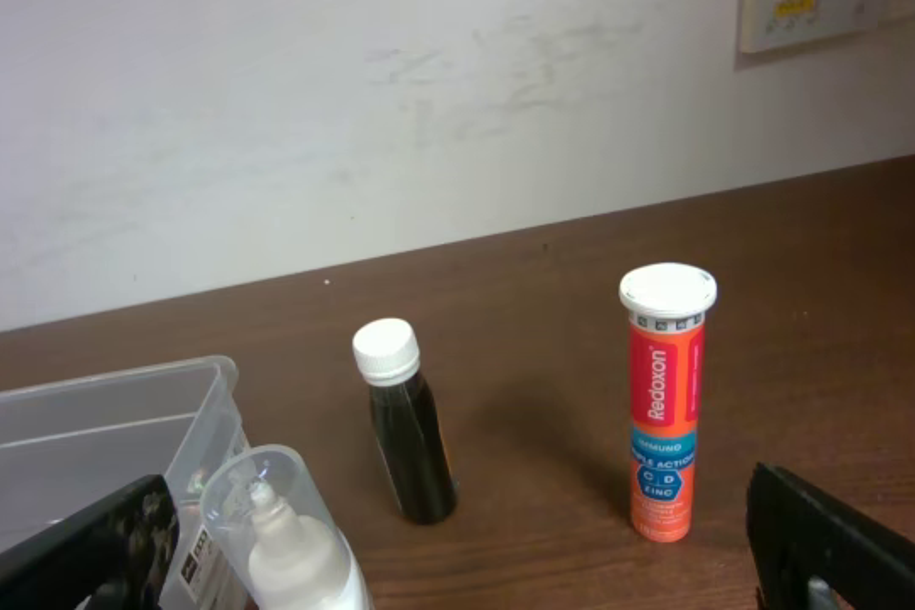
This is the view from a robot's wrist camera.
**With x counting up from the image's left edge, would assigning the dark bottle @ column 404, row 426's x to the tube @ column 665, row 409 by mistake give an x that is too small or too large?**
too small

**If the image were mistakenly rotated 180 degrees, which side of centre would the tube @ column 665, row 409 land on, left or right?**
left

